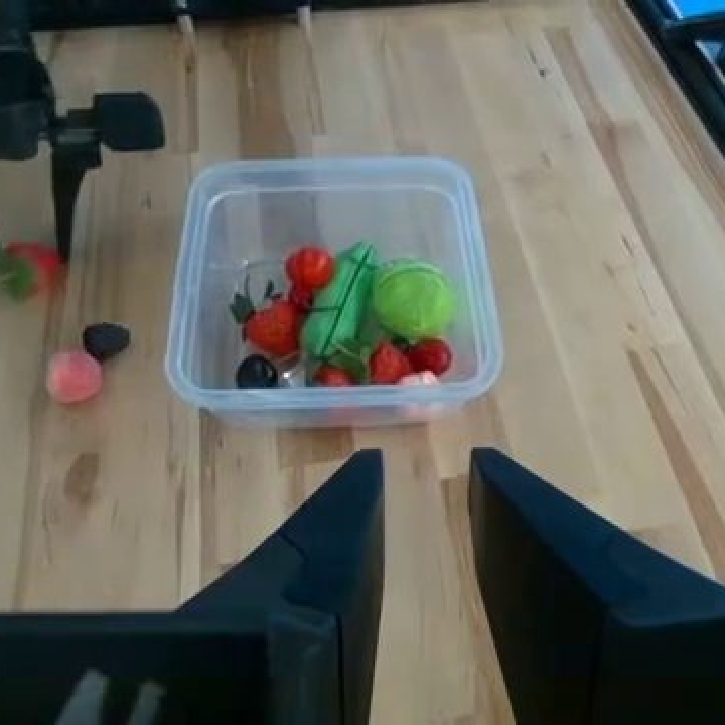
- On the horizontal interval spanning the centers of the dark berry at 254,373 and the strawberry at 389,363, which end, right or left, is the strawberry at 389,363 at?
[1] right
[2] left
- 1
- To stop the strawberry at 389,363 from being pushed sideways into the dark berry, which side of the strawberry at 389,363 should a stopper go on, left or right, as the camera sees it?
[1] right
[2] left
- 2
